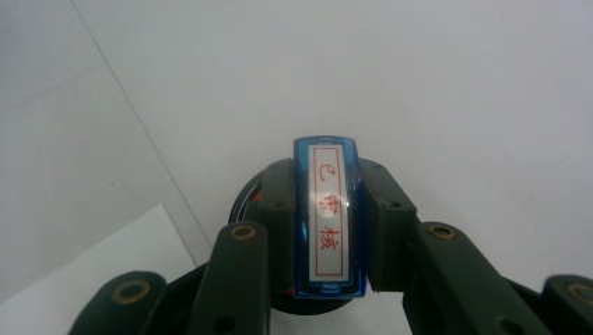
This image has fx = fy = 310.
Euclidean the surface at (140, 35)–the surface at (95, 151) ... 82 mm
the surface at (132, 110) range from camera ... 173 mm
proximity winner the surface at (434, 27) vs the surface at (95, 151) ... the surface at (95, 151)
